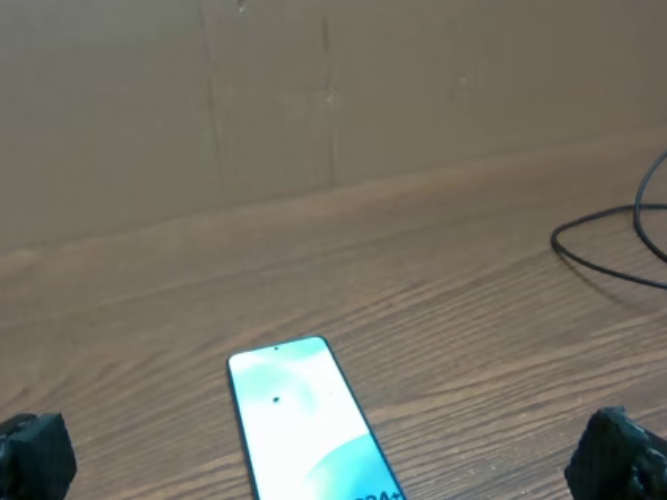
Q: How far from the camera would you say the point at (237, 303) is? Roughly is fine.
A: The depth is 44 centimetres.
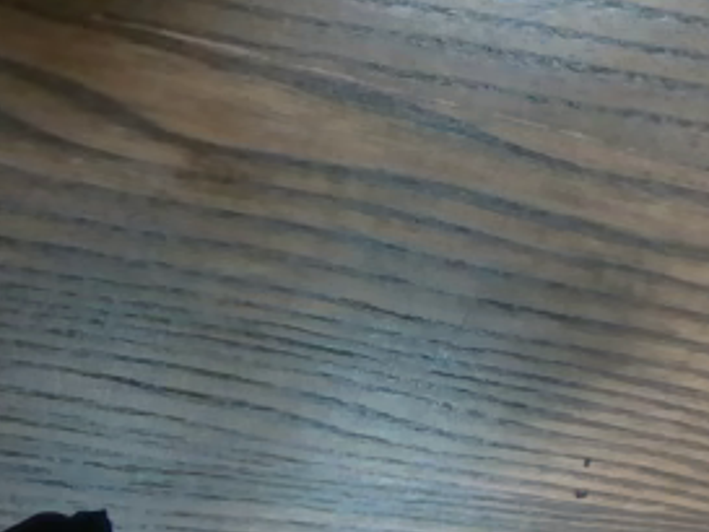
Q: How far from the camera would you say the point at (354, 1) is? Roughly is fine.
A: The depth is 12 centimetres.
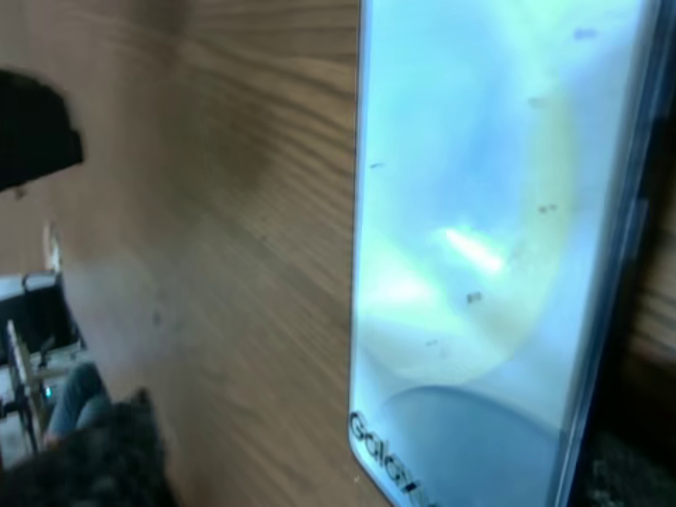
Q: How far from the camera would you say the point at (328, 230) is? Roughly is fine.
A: The depth is 15 centimetres.
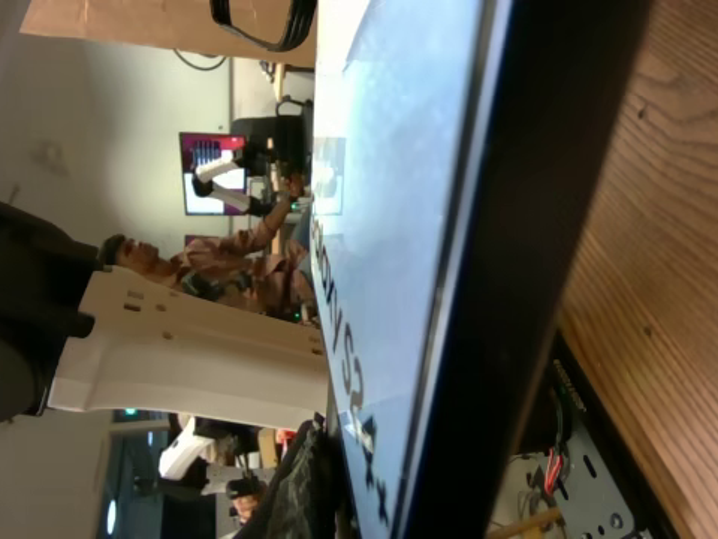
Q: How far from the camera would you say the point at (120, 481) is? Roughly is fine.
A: The depth is 371 centimetres.
